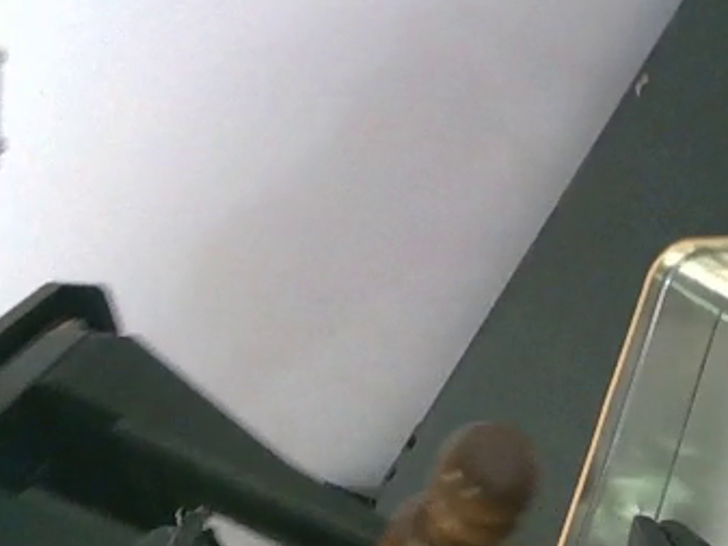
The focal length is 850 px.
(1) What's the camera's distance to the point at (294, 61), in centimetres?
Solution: About 56.6 cm
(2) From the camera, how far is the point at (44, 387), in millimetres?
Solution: About 146 mm
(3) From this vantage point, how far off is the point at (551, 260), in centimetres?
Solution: About 55.4 cm
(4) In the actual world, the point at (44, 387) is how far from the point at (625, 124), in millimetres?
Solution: About 475 mm
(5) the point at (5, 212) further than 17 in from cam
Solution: Yes
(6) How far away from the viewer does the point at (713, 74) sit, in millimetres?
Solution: About 491 mm
